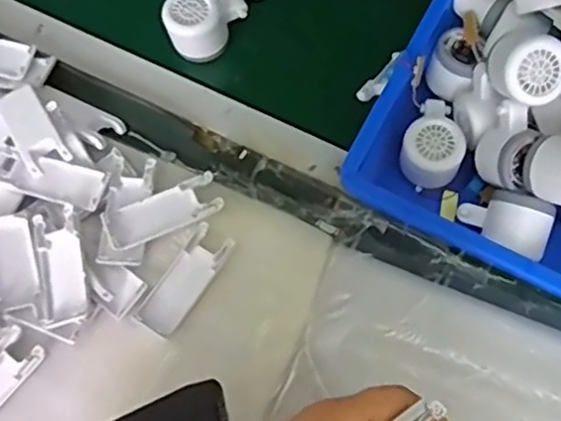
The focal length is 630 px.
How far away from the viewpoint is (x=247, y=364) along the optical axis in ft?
1.863

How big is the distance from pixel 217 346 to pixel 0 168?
0.261m

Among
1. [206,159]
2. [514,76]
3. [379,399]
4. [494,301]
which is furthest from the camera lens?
[206,159]

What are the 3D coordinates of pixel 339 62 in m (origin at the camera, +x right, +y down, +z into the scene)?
(0.079, -0.196, 0.829)

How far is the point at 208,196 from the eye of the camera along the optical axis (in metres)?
0.614

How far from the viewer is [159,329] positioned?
1.899ft

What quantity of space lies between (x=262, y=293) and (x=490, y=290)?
212 mm

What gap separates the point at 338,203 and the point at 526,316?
0.680ft

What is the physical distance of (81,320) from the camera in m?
0.579

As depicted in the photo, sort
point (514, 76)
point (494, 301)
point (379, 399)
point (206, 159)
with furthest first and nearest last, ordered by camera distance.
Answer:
point (206, 159)
point (494, 301)
point (514, 76)
point (379, 399)

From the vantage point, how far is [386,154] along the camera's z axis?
0.583 metres

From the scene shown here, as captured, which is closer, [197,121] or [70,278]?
[70,278]

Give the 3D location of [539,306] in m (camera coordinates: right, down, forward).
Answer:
(0.241, 0.090, 0.559)

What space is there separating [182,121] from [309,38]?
25.2cm

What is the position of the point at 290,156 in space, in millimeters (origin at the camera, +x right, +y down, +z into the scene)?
(12, -54, 640)

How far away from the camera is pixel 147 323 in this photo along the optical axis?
1.900ft

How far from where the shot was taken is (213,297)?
586mm

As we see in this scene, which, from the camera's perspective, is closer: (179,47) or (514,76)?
(514,76)

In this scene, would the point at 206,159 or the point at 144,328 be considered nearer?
the point at 144,328

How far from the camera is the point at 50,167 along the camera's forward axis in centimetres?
62.6

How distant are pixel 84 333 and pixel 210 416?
0.293m

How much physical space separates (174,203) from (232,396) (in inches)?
7.26

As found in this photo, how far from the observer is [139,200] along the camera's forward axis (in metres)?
0.623
